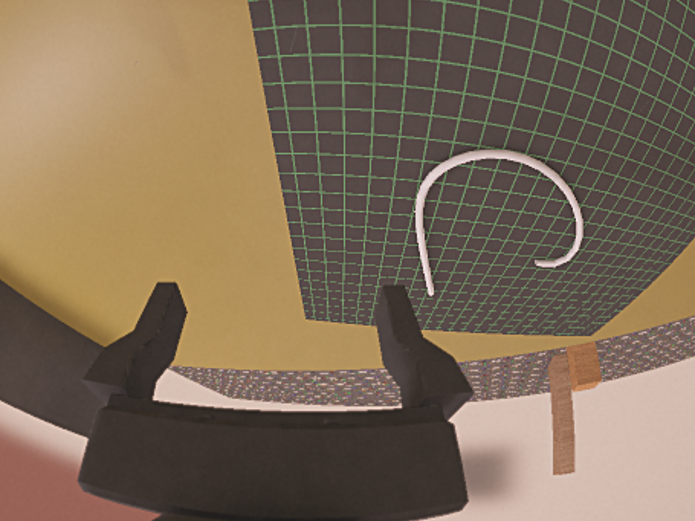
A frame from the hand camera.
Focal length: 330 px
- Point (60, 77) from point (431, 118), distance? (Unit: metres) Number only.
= 0.220
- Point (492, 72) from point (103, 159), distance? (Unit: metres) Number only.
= 0.248
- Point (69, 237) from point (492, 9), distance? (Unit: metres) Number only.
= 0.403
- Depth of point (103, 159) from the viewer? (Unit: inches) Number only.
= 7.2
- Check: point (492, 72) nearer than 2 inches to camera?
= no
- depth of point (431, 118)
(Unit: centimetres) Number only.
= 15.4
